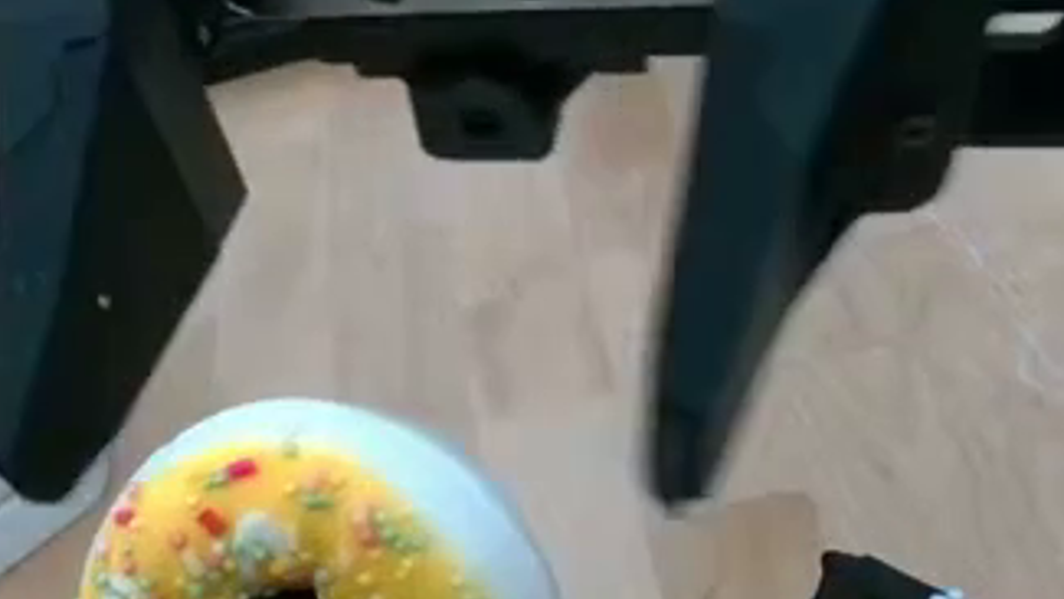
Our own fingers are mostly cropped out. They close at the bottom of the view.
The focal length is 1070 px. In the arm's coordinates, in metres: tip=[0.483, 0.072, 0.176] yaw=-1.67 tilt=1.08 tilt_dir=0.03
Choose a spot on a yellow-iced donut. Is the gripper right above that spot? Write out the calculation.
Yellow-iced donut: at (302, 499)
Spot straight below the gripper: (572, 585)
Error right in the picture: about -0.021 m
Error up in the picture: about -0.001 m
Picture right, in the arm's axes = (cos(yaw), sin(yaw)) = (cos(-1.67), sin(-1.67)) = (-0.099, -0.995)
Picture up, in the arm's axes = (-sin(yaw), cos(yaw)) = (0.995, -0.099)
Move = error right * picture right + error up * picture up = -0.021 * (-0.099, -0.995) + (-0.001) * (0.995, -0.099) = (0.001, 0.021) m
New position = tip + move = (0.483, 0.072) + (0.001, 0.021) = (0.484, 0.093) m
Distance to move = sqrt(0.001^2 + 0.021^2) = 0.021 m
Lined up (within 0.02 m)? 0.021 >= 0.02, so no
